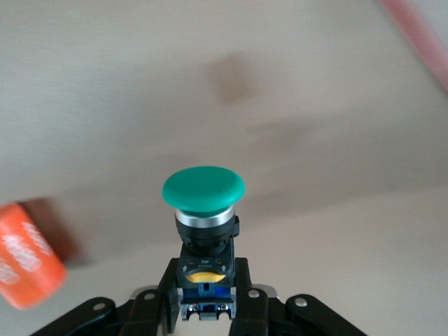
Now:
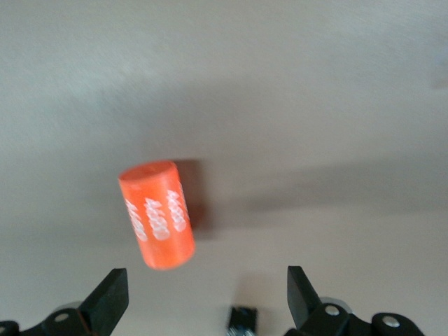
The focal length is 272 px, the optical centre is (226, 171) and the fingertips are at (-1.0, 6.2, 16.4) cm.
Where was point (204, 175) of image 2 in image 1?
[53, 210]
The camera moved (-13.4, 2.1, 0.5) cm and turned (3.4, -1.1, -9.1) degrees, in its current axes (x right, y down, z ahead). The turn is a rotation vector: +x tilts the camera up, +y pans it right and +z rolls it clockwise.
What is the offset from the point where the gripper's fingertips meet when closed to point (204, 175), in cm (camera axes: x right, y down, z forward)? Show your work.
In image 1: (53, 210)
Lens distortion: small
Without the rotation = (53, 210) rotated by (-3.4, 1.1, 9.1) degrees = (54, 199)
Parallax in x = 54 − 204 = -150 px
Pixels from centre = 54 − 226 = -172 px
Depth = (focal length × move right − pixels from centre × move ahead) / parallax = (272 × (-13.4) − (-172) × 0.5) / (-150) = (-3644.8 − (-86)) / (-150) = -3558.8 / (-150) = 23.7 cm
Right of the camera = (x − centre x) × depth / focal length = (204 − 226) × 23.7 / 272 = -1.9 cm
Down from the camera = (y − centre y) × depth / focal length = (175 − 171) × 23.7 / 272 = 0.3 cm
Offset = (right, down, depth) − fingertips = (-1.9, 0.3, 23.7) − (-1.0, 6.2, 16.4) = (-0.9, -5.9, 7.3) cm
Would closing now pinch that exact spot? no
